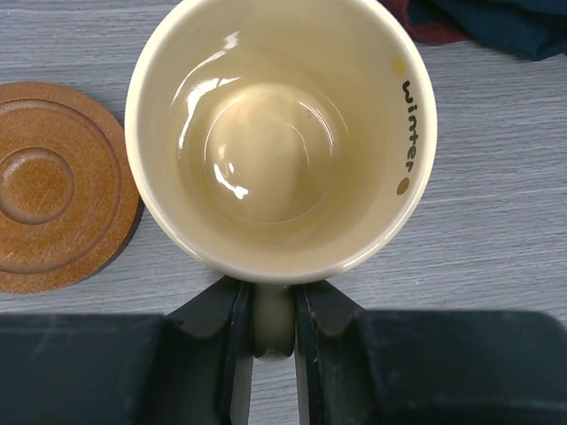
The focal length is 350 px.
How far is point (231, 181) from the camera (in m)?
0.139
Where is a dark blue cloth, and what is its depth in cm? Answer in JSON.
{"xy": [528, 28], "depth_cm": 19.7}
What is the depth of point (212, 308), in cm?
8.4
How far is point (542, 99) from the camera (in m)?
0.216
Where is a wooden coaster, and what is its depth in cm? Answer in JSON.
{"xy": [72, 204], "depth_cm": 17.9}
